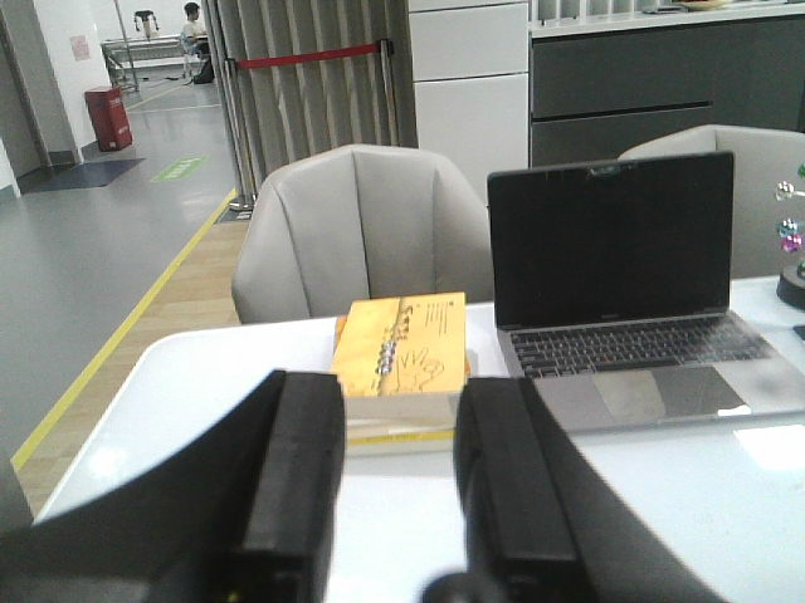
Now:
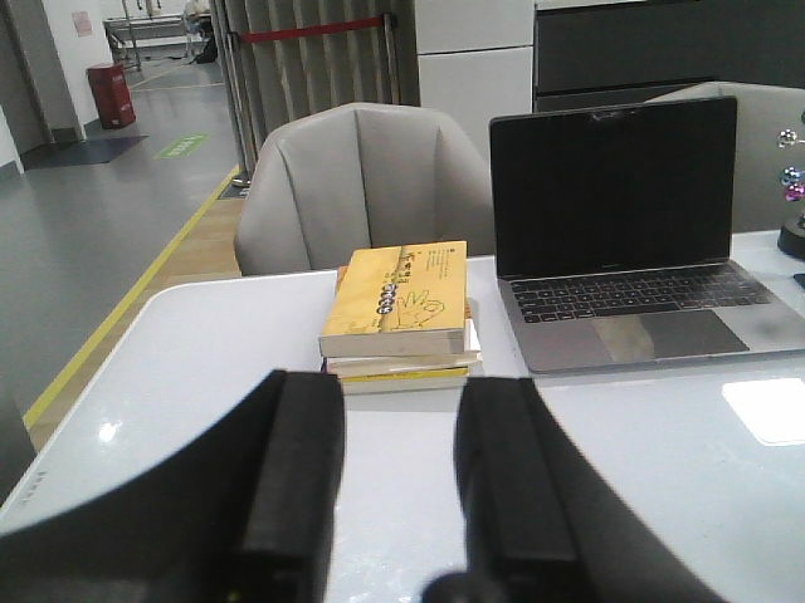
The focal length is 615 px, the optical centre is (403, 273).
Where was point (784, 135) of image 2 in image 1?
[781, 187]
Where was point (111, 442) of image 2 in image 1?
hidden
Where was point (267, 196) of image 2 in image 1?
[265, 239]
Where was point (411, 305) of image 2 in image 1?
[411, 365]
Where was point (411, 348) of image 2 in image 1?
[412, 411]
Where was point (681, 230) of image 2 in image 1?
[679, 281]
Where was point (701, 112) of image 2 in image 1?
[697, 166]
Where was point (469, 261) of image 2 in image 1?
[468, 312]
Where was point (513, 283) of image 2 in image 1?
[513, 334]
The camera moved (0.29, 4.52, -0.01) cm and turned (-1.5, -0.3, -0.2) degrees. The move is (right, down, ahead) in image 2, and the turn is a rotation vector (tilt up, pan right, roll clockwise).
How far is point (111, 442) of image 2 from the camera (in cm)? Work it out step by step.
Same point in image 1: hidden, so can't triangulate
Depth by eye ~ 59.4 cm
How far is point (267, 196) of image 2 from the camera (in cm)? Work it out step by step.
Same point in image 1: (265, 239)
Lens distortion: small
Without the rotation = (265, 239) rotated by (1.5, 0.3, 0.2) degrees = (268, 222)
Disparity in y = 222 - 196 = 26 px
Pixels from centre = 222 - 273 = -51 px
Depth = (focal length * move down - pixels from centre * move ahead) / disparity = (615 * 4.52 - (-51) * (-0.01)) / 26 = (2779.8 - 0.51) / 26 = 2779.29 / 26 = 106.9 cm
